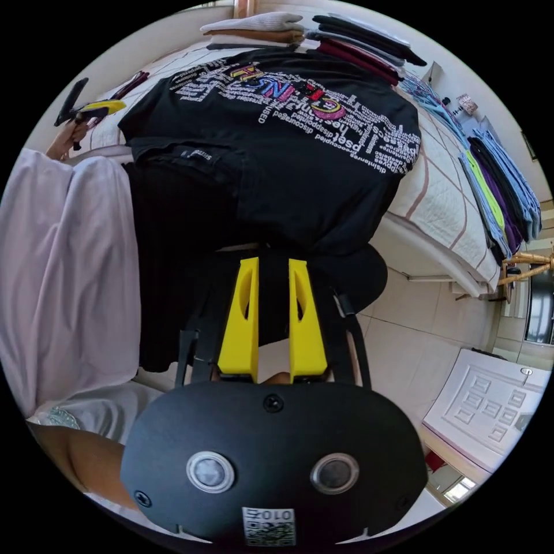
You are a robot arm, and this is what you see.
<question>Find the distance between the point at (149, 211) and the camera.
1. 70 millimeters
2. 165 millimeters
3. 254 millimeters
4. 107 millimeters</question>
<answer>2. 165 millimeters</answer>
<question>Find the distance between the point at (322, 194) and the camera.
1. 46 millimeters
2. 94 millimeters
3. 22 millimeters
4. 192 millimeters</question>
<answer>4. 192 millimeters</answer>
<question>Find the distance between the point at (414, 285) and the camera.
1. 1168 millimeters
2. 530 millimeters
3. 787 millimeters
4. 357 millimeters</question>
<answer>3. 787 millimeters</answer>
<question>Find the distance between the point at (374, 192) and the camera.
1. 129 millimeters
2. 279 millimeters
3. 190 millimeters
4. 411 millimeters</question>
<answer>3. 190 millimeters</answer>
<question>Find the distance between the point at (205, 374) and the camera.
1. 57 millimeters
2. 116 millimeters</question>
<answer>1. 57 millimeters</answer>
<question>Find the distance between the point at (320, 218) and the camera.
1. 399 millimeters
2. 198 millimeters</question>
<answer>2. 198 millimeters</answer>
